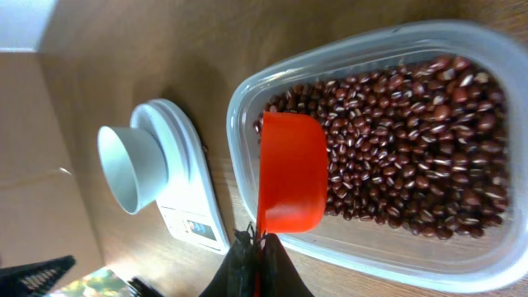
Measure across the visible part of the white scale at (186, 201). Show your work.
True size ≈ 22.2 cm
Opposite edges: (154, 100), (204, 248)
Size in pixels = √((204 - 154)² + (248 - 100)²) = 156 px
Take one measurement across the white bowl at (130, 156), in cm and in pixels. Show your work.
True size ≈ 10.1 cm
Opposite edges: (121, 128), (147, 204)
Size in pixels = √((147 - 121)² + (204 - 128)²) = 80 px
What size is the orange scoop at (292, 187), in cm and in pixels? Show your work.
True size ≈ 5.3 cm
Opposite edges: (290, 232), (296, 115)
Size in pixels = √((296 - 290)² + (232 - 115)²) = 117 px
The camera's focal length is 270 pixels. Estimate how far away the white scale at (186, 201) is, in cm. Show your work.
Depth = focal length × true size / size in pixels = 270 × 22.2 / 156 = 38.4 cm
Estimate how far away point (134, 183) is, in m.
0.403
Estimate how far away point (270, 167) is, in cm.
10.9
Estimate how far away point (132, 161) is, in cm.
30.7
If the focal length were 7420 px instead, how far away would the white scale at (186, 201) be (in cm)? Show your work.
Depth = focal length × true size / size in pixels = 7420 × 22.2 / 156 = 1055.9 cm
